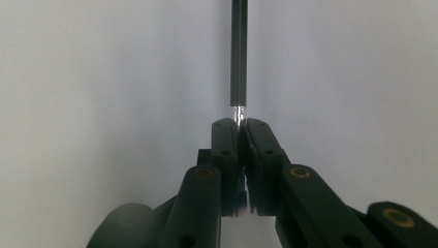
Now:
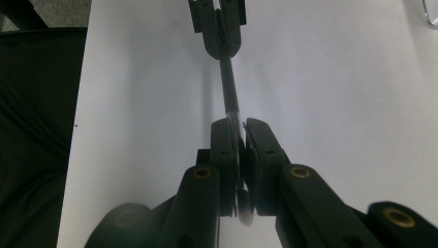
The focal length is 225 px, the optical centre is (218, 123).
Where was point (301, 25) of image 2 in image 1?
out of view
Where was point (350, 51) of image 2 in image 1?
out of view
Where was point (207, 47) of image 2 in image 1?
moved
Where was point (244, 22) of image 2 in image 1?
moved
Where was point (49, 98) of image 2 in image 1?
out of view
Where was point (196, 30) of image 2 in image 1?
moved
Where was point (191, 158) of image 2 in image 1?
[72, 69]
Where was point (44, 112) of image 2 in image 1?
out of view
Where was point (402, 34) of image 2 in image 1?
out of view
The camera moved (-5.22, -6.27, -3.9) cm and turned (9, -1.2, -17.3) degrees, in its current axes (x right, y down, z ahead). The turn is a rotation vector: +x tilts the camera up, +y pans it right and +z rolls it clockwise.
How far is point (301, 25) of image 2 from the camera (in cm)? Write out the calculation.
Same point in image 1: out of view, so can't triangulate
Depth ~ 20.2 cm
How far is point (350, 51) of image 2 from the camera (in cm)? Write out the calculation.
Same point in image 1: out of view, so can't triangulate
Depth ~ 19.7 cm
